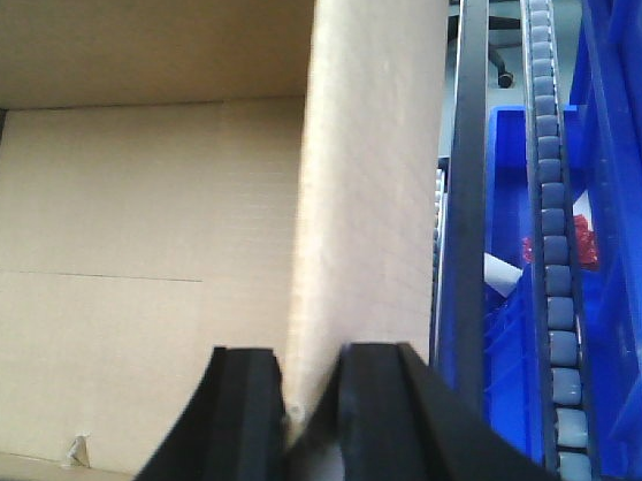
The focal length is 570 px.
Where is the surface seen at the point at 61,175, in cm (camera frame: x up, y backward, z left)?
(4.6, -40.3, 18.4)

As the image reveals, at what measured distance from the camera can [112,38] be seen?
0.995 feet

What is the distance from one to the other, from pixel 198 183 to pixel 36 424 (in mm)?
185

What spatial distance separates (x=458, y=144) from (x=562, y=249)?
0.145 m

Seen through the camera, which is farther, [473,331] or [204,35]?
[473,331]

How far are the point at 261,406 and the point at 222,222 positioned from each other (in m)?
0.280

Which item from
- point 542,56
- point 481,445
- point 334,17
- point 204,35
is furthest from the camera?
point 542,56

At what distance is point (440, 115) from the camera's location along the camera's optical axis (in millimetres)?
228

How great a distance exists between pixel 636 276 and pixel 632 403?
8.9 cm

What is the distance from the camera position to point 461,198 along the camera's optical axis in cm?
52.1

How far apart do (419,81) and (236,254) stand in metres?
0.197

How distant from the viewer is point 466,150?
55.5 cm

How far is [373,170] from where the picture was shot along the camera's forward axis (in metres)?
0.137

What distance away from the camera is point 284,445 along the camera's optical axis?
94 millimetres

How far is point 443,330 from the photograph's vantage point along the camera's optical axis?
461 mm

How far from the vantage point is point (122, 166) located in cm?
39.0

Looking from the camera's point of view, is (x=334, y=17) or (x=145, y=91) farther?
(x=145, y=91)

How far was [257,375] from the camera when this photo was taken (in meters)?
0.098

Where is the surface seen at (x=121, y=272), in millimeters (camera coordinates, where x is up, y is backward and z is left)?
(-21, -376, 131)

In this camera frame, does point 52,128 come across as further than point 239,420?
Yes

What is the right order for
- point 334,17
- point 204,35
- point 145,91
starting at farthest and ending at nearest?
point 145,91
point 204,35
point 334,17

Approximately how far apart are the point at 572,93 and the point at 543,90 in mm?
110

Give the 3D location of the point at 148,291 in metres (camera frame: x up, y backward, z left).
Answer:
(-0.033, -0.368, 0.111)
